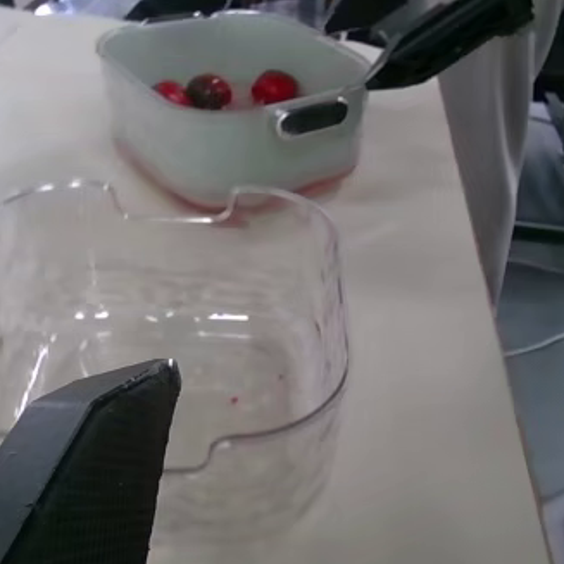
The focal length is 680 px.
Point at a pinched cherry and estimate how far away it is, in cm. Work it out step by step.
Pixel: (207, 90)
Endpoints: (187, 92), (231, 92)
Size in the image = 231 - 187 = 44 px
Actual size ≈ 2.8 cm
Depth = focal length × actual size / size in the image = 680 × 2.8 / 44 = 43.3 cm
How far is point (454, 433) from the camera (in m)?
0.32
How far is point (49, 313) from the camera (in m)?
0.34
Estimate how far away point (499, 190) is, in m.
1.15
